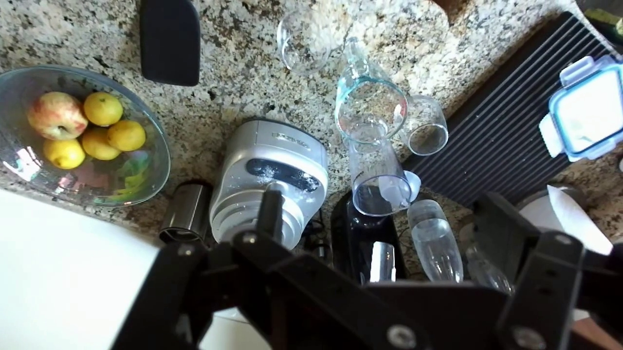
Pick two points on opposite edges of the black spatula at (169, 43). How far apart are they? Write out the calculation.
Physical size ≈ 9.5 cm
Edges: (140, 43), (200, 43)
Size in the image = 200 - 140 = 60 px
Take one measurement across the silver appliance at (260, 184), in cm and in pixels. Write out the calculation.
Physical size ≈ 19.4 cm
Edges: (221, 173), (322, 203)
Size in the image = √((322 - 221)² + (203 - 173)²) = 105 px
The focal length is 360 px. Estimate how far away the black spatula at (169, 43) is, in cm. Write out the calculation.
Depth = focal length × physical size / size in the image = 360 × 9.5 / 60 = 57.0 cm
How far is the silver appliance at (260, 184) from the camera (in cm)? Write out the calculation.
Depth = focal length × physical size / size in the image = 360 × 19.4 / 105 = 66.5 cm
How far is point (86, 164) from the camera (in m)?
0.681
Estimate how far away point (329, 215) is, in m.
0.899
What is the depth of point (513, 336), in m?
0.069
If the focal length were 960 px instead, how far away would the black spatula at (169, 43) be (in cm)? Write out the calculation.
Depth = focal length × physical size / size in the image = 960 × 9.5 / 60 = 152.0 cm
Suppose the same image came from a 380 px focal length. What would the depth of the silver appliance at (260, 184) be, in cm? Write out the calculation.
Depth = focal length × physical size / size in the image = 380 × 19.4 / 105 = 70.2 cm
